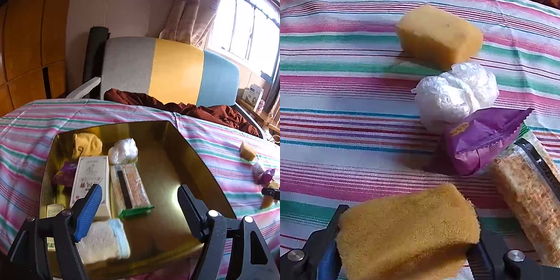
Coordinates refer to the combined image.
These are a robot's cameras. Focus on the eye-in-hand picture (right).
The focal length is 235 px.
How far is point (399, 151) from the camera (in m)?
0.172
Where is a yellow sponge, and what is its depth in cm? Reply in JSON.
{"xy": [408, 240], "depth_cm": 9.1}
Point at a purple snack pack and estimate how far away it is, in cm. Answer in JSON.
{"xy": [481, 140], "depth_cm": 12.1}
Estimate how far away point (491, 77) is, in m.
0.170
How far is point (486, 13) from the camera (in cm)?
26.0
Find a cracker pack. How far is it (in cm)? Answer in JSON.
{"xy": [544, 202], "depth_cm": 13.4}
